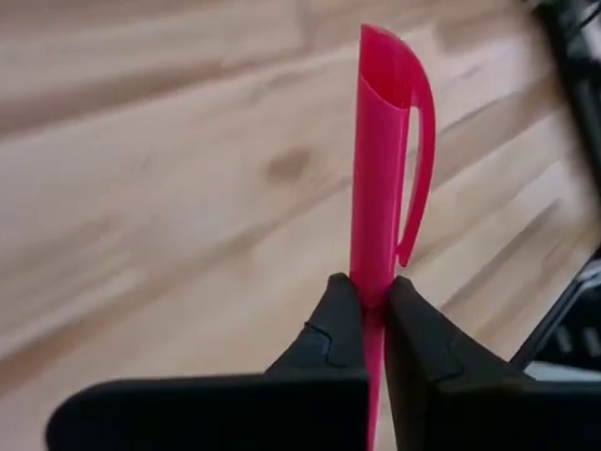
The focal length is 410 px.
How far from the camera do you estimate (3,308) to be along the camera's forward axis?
0.636 feet

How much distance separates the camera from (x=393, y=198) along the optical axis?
8.7 centimetres

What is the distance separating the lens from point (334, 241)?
0.28m

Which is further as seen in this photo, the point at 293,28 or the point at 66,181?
the point at 293,28

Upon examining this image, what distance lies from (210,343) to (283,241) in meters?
0.08

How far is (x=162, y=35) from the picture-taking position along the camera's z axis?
0.24m

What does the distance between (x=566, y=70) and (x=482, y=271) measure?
303 mm

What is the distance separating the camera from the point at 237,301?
9.72 inches

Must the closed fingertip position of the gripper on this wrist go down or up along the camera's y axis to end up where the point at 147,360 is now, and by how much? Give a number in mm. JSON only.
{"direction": "down", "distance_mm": 50}

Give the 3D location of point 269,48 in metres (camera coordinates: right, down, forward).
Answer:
(-0.020, -0.118, 0.275)

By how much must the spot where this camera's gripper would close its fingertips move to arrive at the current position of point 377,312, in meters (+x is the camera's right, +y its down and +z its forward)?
(-0.006, -0.002, -0.025)

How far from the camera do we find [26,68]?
0.682 ft

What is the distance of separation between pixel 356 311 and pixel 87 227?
17.6cm

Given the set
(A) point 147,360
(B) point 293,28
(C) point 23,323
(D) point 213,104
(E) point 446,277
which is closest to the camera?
(C) point 23,323

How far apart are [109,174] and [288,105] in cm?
12.0

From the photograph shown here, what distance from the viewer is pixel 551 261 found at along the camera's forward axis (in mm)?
426

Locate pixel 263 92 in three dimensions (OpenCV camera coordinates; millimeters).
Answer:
(-23, -87, 270)

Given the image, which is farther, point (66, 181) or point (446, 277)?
point (446, 277)

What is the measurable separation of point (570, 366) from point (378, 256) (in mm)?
715

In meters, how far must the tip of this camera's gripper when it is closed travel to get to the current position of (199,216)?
0.16

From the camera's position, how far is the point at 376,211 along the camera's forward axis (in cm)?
8.8

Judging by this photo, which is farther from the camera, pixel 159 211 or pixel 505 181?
pixel 505 181

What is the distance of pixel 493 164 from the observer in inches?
15.30

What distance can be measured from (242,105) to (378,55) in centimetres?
19.5

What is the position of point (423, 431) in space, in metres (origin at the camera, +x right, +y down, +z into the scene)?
(0.020, 0.033, 0.063)

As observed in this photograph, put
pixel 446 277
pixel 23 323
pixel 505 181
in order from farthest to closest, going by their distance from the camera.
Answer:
pixel 505 181, pixel 446 277, pixel 23 323

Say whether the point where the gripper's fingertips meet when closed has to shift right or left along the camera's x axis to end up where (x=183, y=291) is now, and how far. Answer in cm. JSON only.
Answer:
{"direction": "left", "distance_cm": 8.6}
